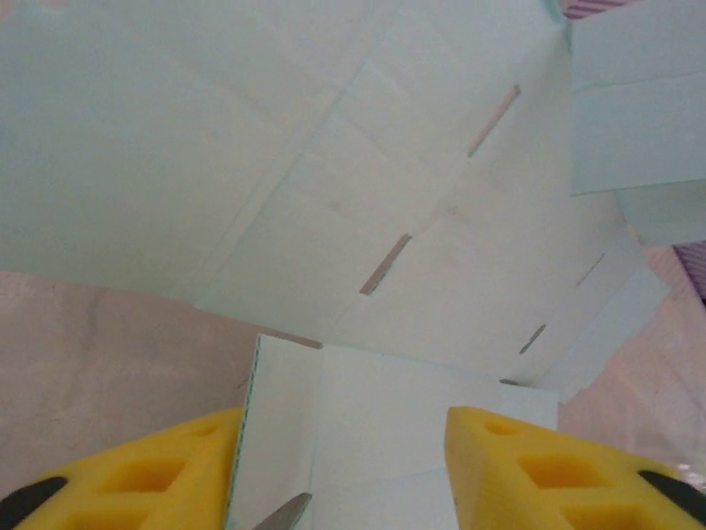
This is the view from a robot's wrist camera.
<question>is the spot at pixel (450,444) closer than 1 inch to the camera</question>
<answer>No.</answer>
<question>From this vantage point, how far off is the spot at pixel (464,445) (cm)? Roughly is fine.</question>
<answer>It's 8 centimetres away.</answer>
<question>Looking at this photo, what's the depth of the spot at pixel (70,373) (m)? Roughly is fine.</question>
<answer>It's 0.12 metres away.</answer>
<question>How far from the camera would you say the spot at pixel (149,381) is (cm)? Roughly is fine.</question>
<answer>I'd estimate 14 centimetres.</answer>
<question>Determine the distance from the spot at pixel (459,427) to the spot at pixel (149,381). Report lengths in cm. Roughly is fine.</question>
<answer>roughly 10 centimetres</answer>
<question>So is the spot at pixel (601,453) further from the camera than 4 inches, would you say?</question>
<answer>No.</answer>
